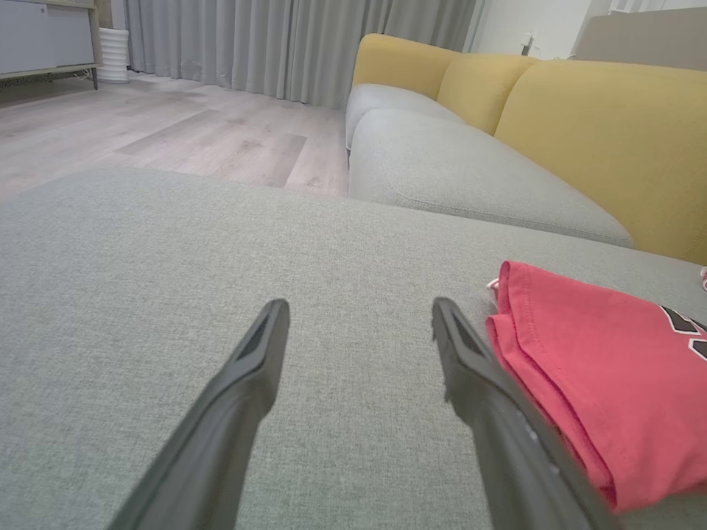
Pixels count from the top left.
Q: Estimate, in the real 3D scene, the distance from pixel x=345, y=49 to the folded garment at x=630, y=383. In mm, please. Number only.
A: 3735
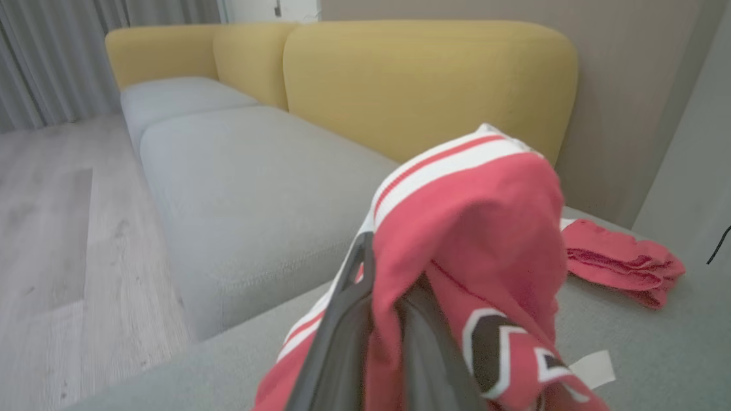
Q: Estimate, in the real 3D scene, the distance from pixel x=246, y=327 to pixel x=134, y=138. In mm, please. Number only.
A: 1426
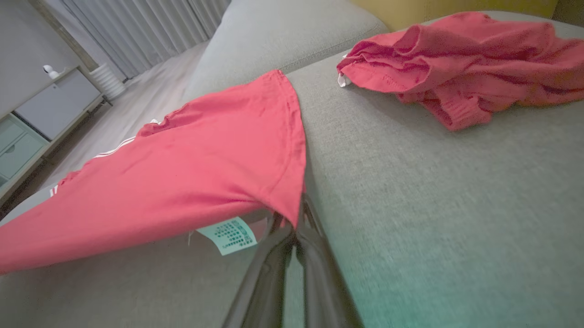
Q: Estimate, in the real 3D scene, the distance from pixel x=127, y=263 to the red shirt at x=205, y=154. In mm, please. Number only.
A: 116
